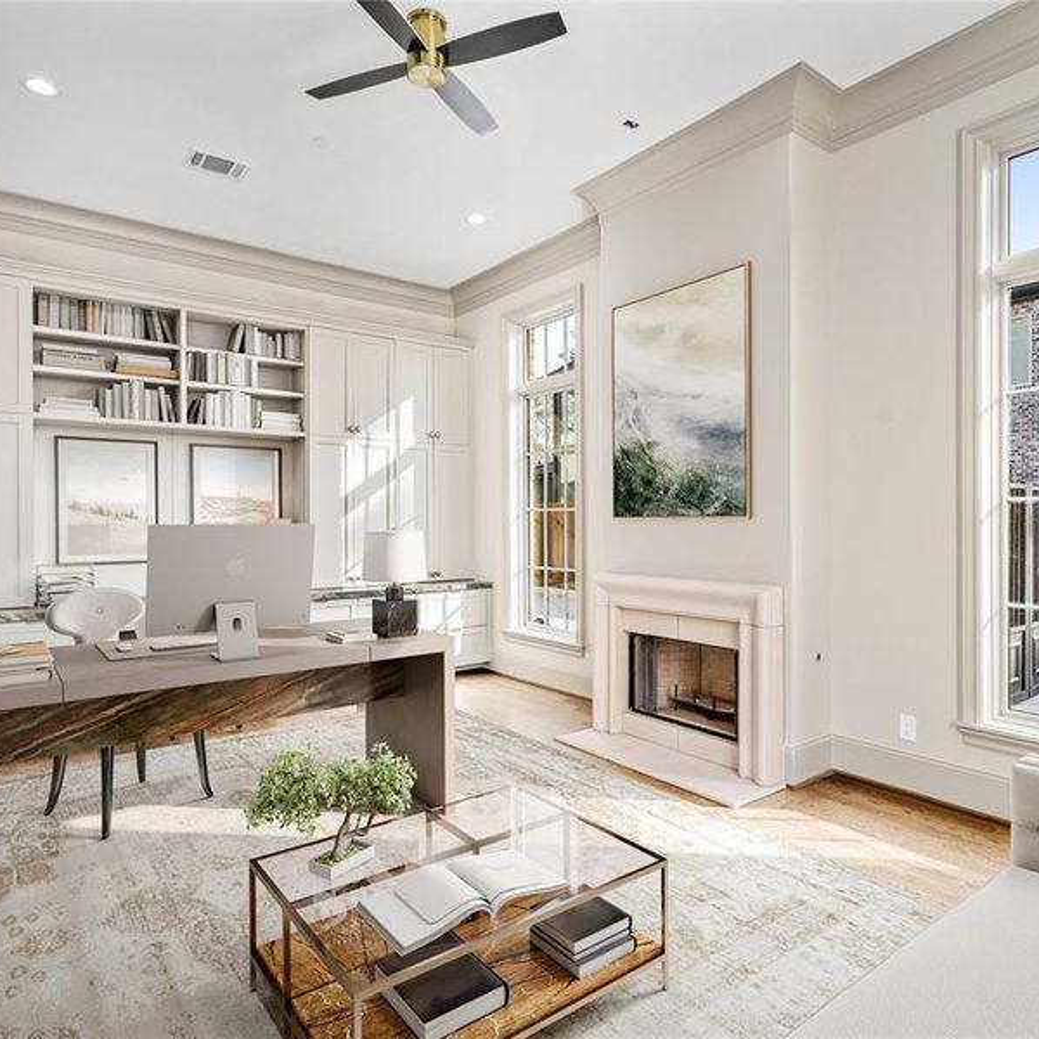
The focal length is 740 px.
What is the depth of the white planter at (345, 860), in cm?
184.1
